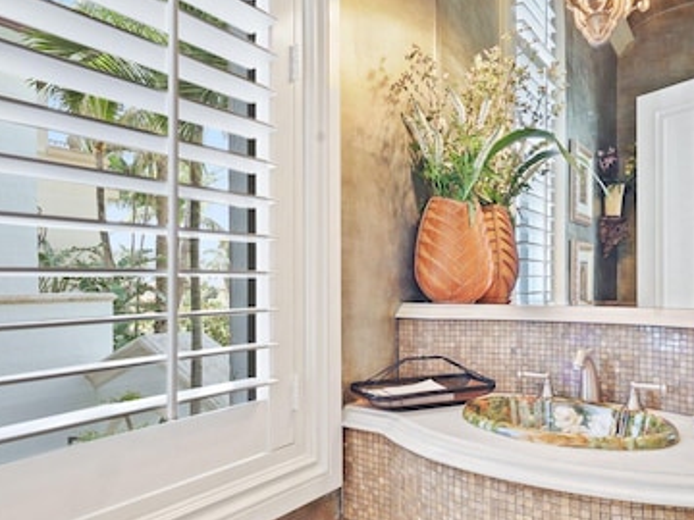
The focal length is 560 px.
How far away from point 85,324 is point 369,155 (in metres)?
0.85

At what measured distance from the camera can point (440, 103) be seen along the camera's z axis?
161 centimetres

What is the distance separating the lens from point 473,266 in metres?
1.51

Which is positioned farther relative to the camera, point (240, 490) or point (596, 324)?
point (596, 324)

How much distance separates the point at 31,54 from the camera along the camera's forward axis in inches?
33.0

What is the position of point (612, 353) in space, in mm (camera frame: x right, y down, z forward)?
(629, 222, 1279)

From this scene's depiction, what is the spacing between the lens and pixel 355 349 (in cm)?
142

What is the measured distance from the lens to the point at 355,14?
4.84ft

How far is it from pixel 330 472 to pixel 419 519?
10.0 inches

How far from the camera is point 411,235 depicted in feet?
5.36

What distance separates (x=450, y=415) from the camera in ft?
4.12

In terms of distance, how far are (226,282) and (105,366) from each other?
14.6 inches

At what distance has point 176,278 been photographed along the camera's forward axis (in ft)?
3.13

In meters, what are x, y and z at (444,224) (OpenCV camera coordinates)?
(0.27, -0.09, 1.54)

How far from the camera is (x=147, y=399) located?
3.09 feet

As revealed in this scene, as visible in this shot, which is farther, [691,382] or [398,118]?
[398,118]

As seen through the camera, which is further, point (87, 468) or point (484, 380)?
point (484, 380)

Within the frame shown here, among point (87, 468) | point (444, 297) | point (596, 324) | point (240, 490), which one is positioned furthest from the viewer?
point (444, 297)

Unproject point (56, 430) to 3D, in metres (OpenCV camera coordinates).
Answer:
(-0.40, 0.24, 0.81)

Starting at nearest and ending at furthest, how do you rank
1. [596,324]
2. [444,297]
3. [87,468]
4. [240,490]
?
[87,468], [240,490], [596,324], [444,297]

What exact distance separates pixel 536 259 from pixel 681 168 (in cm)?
42

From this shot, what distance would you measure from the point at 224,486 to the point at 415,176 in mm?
993

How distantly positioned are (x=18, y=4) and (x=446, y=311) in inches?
42.9
